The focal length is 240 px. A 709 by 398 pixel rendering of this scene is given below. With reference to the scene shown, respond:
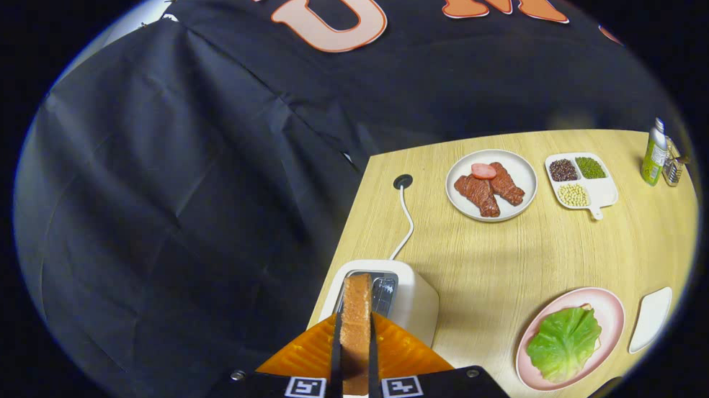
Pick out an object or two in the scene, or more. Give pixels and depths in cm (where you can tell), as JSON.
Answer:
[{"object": "leafy greens", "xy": [564, 343]}, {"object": "toaster", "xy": [418, 298], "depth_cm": 25.4}, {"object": "wooden table", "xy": [500, 254], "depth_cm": 35.4}, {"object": "pink plate", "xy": [610, 312]}]

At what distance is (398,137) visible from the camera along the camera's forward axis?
0.88m

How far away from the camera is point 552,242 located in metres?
0.30

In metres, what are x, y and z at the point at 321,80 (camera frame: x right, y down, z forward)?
(-0.116, -0.487, 0.741)

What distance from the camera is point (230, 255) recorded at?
26.52 inches

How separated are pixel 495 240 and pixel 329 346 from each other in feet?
1.30

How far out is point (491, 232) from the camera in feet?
1.29

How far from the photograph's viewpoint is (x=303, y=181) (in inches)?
35.93

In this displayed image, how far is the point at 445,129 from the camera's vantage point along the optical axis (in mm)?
733

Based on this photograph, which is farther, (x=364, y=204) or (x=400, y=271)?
(x=364, y=204)

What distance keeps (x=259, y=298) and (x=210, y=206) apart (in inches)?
15.53

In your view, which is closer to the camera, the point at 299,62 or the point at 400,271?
the point at 400,271

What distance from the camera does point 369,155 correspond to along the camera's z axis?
3.340 ft

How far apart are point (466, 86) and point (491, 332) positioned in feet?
2.21

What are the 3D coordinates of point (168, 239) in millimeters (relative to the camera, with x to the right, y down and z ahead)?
(-563, 121, 541)

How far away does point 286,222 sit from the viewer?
857mm

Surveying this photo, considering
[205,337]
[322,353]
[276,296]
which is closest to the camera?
[322,353]

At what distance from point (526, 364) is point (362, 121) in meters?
0.96
